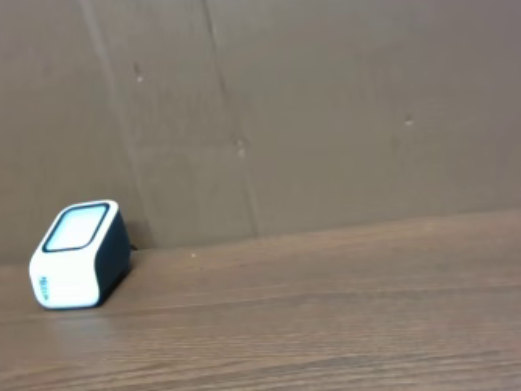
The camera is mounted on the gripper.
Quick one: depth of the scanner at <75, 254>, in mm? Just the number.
571

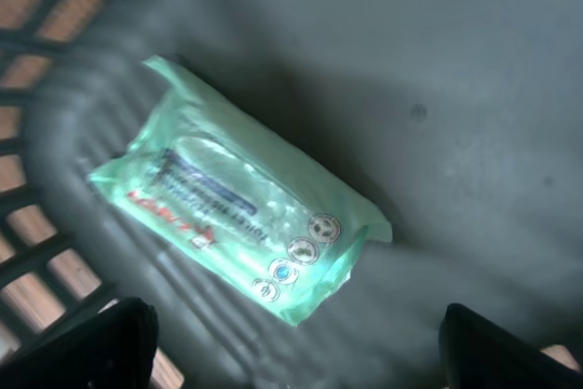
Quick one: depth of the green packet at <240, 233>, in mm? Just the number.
158

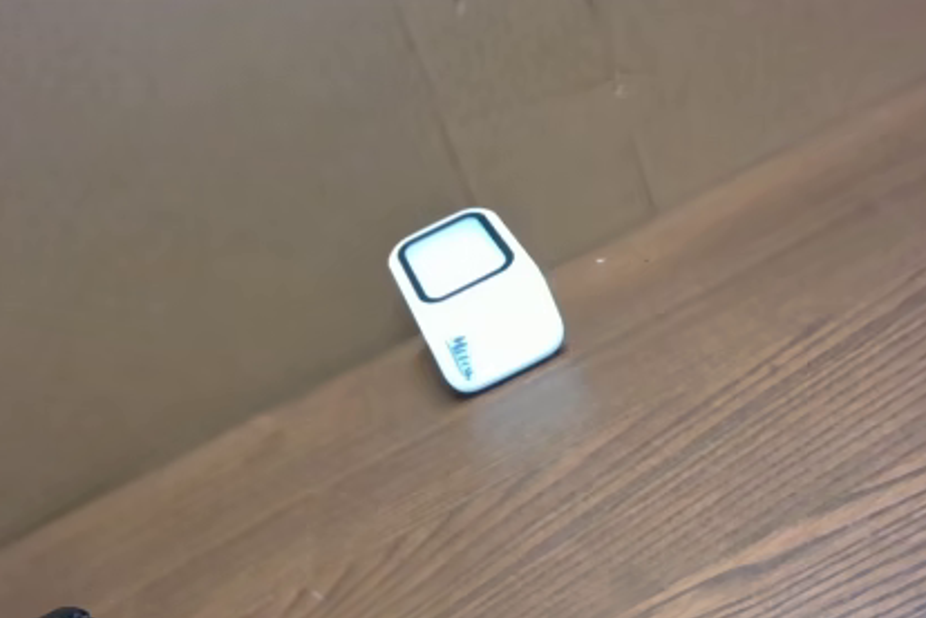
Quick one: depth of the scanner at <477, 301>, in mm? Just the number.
485

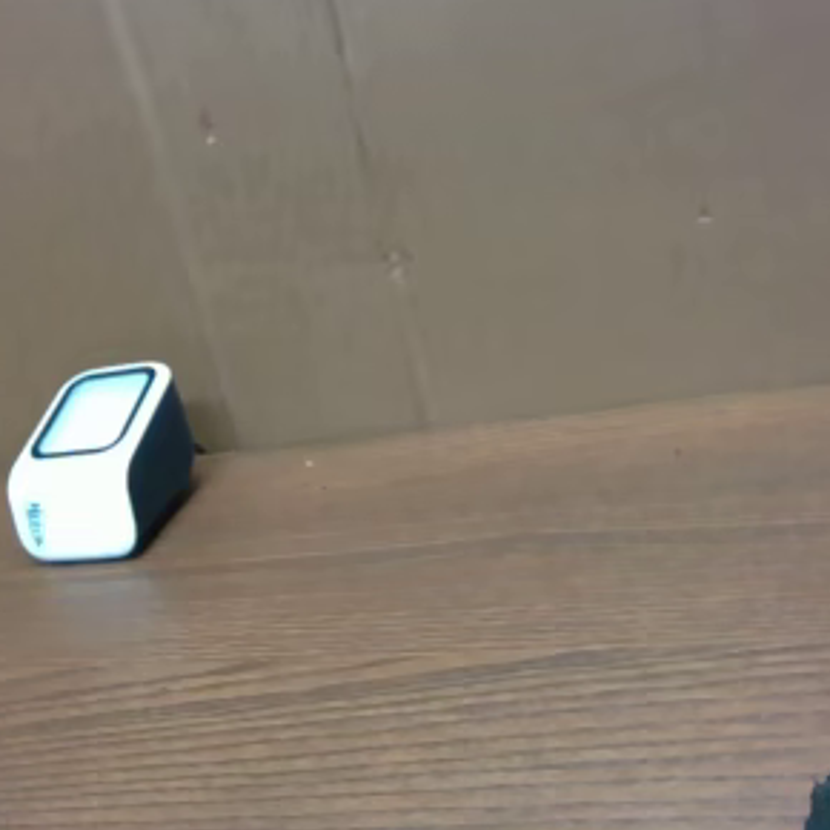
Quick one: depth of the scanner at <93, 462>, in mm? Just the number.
571

